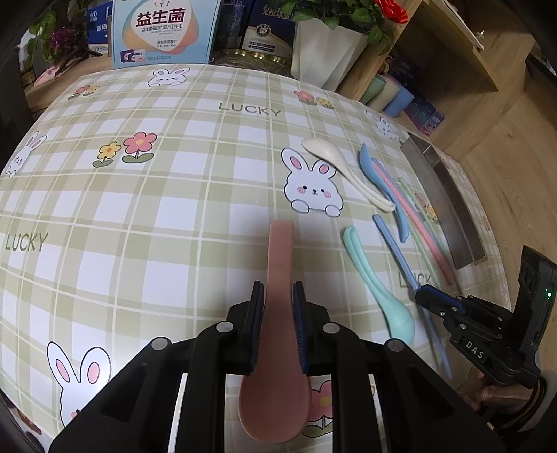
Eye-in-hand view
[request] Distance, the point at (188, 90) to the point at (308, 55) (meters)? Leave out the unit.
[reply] 0.275
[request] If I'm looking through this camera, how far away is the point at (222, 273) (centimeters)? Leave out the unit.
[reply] 16.3
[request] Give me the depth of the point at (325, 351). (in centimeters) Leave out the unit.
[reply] 7.1
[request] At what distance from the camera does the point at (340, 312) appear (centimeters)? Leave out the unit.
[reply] 17.6
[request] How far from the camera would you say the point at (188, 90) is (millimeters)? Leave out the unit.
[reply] 265
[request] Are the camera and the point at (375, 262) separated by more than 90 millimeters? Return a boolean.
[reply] True
